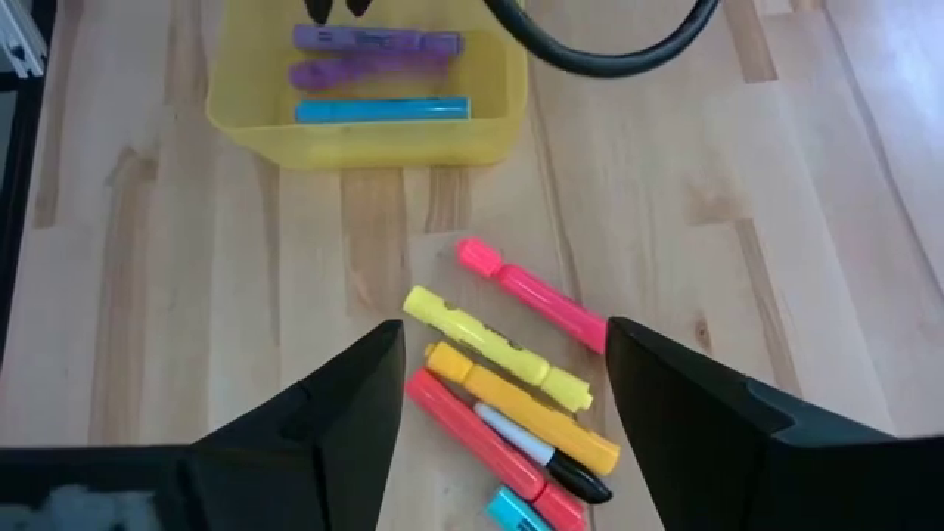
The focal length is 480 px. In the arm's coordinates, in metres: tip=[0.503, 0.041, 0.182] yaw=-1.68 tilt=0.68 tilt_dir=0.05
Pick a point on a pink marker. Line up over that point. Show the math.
Pink marker: pixel (531, 297)
Spot straight below the gripper: (525, 386)
Error right in the picture ≈ 0.004 m
Error up in the picture ≈ 0.052 m
Picture right, in the arm's axes = (cos(yaw), sin(yaw)) = (cos(-1.68), sin(-1.68)) = (-0.109, -0.994)
Picture up, in the arm's axes = (-sin(yaw), cos(yaw)) = (0.994, -0.109)
Move = error right * picture right + error up * picture up = 0.004 * (-0.109, -0.994) + 0.052 * (0.994, -0.109) = (0.051, -0.010) m
Target = tip + move = (0.503, 0.041) + (0.051, -0.010) = (0.554, 0.031) m
Length of the move = sqrt(0.051^2 + (-0.010)^2) = 0.052 m
Lined up before the move (within 0.02 m)? 0.052 >= 0.02, so no
